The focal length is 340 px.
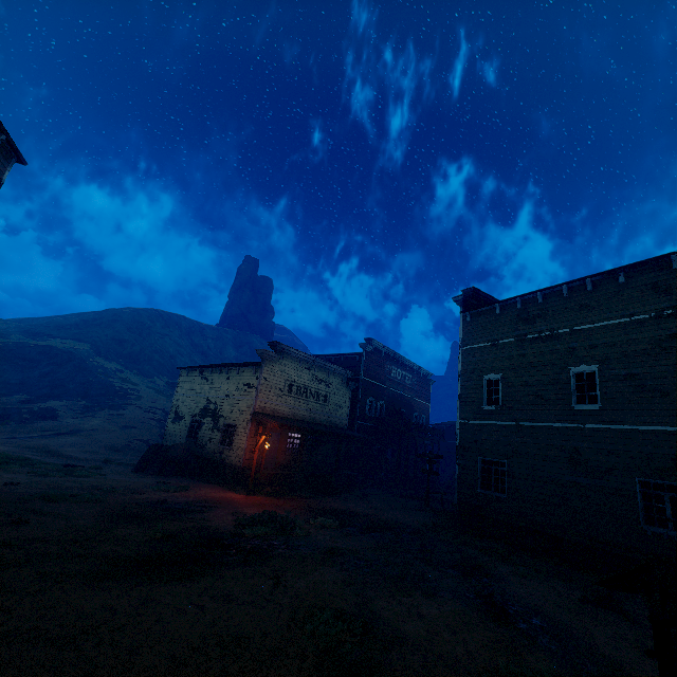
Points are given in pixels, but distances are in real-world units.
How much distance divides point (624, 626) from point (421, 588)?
4.66 m

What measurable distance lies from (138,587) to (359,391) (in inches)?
973

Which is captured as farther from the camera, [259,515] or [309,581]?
[259,515]

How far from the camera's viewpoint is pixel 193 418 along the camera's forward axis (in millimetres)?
24500

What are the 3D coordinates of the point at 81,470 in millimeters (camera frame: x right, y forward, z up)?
(-13427, 17719, -6894)

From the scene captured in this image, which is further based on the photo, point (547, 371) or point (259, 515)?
point (547, 371)

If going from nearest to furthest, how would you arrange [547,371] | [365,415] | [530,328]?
[547,371] < [530,328] < [365,415]

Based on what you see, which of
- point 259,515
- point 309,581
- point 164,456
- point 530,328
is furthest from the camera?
point 164,456

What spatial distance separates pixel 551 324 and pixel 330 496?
593 inches

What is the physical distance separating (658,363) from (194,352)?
2915 inches

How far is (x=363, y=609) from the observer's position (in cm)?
678

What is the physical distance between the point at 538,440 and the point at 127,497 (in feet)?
55.6

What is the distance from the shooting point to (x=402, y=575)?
912cm

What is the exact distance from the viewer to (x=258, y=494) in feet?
56.9

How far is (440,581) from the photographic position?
359 inches

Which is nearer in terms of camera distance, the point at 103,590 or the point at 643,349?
the point at 103,590

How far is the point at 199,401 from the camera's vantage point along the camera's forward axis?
24.8m

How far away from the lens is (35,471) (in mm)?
15281

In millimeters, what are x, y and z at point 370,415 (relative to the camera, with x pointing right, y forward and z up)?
(3010, 31578, -7154)

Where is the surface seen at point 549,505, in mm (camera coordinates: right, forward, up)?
(8319, 13344, -6568)

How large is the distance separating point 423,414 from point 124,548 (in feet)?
120

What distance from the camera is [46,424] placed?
1241 inches

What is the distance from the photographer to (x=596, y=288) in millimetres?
14016
